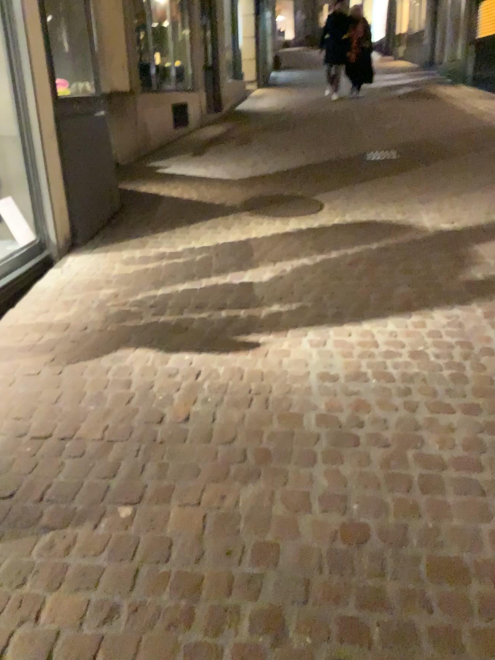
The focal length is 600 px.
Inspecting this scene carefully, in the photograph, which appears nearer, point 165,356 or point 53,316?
point 165,356

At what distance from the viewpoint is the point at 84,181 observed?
4.33m

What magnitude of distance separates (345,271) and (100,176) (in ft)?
6.84

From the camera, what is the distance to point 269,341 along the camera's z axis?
2878 millimetres

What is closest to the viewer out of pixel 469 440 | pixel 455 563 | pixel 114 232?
pixel 455 563

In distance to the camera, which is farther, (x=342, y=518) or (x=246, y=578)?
(x=342, y=518)

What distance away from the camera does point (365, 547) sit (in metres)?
1.72

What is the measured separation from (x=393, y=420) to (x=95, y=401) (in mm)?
1186

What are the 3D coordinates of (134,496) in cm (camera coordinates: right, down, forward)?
(-36, 54, 194)

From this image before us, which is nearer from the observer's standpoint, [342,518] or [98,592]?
[98,592]

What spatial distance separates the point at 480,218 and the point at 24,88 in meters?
3.25

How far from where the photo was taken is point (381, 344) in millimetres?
2828

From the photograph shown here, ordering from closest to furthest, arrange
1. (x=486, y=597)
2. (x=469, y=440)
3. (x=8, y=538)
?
1. (x=486, y=597)
2. (x=8, y=538)
3. (x=469, y=440)

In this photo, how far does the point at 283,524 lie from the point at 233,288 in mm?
1881

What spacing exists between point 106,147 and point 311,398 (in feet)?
10.2

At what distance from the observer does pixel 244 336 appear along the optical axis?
2.94m

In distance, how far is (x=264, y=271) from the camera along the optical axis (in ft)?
12.2

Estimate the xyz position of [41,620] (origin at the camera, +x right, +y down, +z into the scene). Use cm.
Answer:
(-52, 74, 153)

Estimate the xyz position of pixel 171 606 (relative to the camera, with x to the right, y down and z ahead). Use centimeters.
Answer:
(-20, 72, 155)

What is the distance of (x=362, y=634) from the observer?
4.82 feet

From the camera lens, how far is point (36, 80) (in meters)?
3.65

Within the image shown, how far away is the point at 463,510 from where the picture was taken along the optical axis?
1.83 meters

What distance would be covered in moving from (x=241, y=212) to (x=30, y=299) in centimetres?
204
